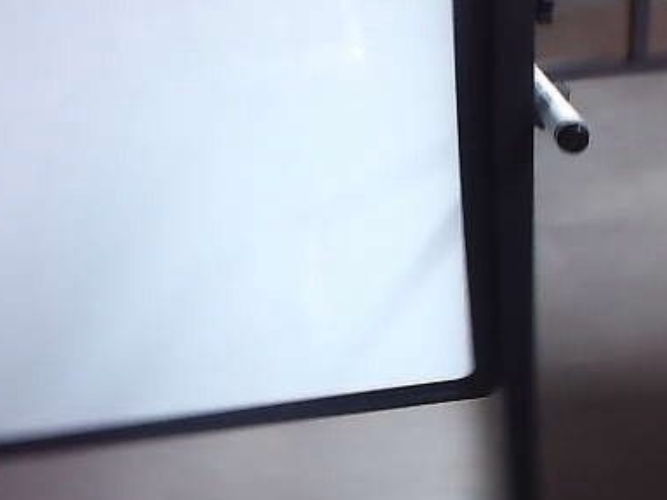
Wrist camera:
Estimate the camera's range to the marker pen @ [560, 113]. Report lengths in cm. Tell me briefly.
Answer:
In this image, the depth of the marker pen @ [560, 113] is roughly 37.5 centimeters.
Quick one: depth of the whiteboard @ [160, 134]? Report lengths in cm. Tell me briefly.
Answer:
The whiteboard @ [160, 134] sits 41.5 centimeters from the camera.
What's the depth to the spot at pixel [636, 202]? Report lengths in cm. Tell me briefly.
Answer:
The camera is separated from the spot at pixel [636, 202] by 217.5 centimeters.
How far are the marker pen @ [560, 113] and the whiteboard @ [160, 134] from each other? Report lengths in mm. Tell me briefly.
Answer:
Measured point to point, the marker pen @ [560, 113] and the whiteboard @ [160, 134] are 199 millimeters apart.
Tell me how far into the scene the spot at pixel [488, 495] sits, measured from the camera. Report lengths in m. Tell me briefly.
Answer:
The camera is separated from the spot at pixel [488, 495] by 1.375 meters.
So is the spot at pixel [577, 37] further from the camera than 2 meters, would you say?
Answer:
yes
